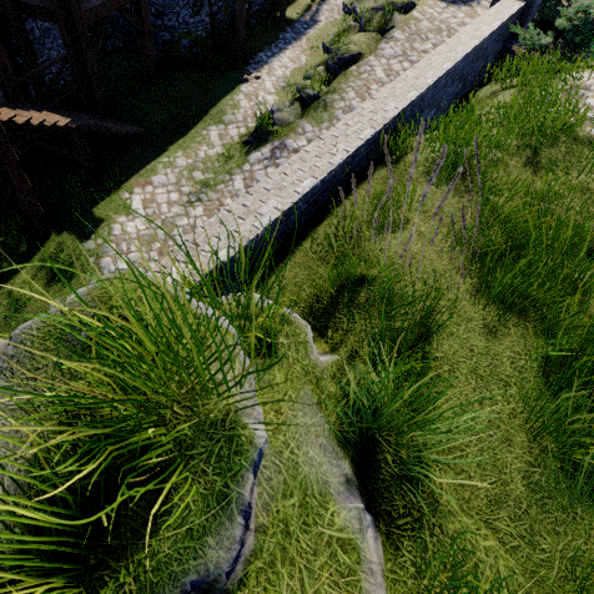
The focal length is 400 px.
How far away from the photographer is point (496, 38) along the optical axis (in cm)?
925

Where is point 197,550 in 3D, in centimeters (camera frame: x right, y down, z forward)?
(-41, 104, 159)

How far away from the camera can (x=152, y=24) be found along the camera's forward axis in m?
14.9

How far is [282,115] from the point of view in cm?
1258

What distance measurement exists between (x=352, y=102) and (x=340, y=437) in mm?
12270

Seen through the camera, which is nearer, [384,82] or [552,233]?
[552,233]

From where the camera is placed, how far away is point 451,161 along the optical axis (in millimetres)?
5063

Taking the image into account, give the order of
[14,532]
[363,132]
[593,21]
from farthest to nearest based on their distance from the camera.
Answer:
[593,21] > [363,132] > [14,532]

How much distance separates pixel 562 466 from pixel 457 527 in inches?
38.6

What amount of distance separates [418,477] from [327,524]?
0.83 metres

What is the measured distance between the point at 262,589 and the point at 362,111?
5768 mm

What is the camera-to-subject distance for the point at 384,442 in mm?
2694

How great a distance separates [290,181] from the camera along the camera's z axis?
181 inches

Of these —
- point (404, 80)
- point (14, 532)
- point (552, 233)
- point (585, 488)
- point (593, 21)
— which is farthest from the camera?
point (593, 21)

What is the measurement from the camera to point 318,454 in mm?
2349

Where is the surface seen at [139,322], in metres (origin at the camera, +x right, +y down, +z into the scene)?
(-0.62, 0.10, 1.52)

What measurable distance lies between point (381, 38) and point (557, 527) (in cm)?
1607

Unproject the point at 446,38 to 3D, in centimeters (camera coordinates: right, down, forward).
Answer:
(510, -894, 1435)

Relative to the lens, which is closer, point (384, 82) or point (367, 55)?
point (384, 82)

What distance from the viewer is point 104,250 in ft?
30.5

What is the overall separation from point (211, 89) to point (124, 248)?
8.43 m

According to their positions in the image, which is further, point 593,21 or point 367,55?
point 367,55

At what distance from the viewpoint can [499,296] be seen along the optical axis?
355 centimetres
